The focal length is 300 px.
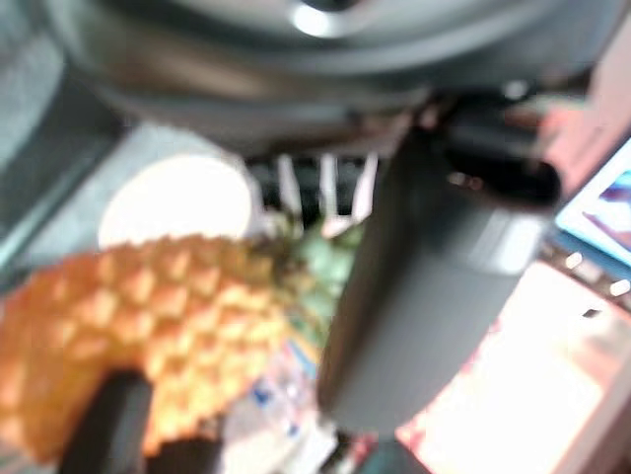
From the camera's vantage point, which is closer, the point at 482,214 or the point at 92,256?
the point at 482,214

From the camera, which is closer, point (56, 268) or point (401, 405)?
point (401, 405)

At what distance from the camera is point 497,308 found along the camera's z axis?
6.4 cm

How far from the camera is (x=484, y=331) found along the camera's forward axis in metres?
0.069

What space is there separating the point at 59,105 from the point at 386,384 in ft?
1.129

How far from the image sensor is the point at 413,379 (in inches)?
3.13

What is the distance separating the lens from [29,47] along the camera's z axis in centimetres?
22.3

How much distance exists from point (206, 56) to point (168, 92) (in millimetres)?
11

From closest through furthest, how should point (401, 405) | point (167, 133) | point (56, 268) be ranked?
point (401, 405) < point (56, 268) < point (167, 133)

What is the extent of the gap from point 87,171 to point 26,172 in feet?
0.150

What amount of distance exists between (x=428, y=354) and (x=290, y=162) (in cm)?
8.0

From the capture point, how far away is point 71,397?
0.110 meters

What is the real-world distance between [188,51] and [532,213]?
60 mm

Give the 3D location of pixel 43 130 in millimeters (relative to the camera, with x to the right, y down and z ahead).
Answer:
(-249, -102, 260)

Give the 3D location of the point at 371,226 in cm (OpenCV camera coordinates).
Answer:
(1.0, -0.5, 7.1)

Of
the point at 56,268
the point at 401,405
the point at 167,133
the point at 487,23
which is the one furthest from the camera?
the point at 167,133

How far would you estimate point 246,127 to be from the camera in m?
0.061

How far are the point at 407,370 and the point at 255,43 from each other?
0.076 m

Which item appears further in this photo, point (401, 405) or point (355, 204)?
point (355, 204)

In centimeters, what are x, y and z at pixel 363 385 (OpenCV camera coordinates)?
(1.0, 4.0, 8.6)

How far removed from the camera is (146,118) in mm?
57

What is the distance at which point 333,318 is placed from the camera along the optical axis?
9.3 cm

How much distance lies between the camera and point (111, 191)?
1.066 ft
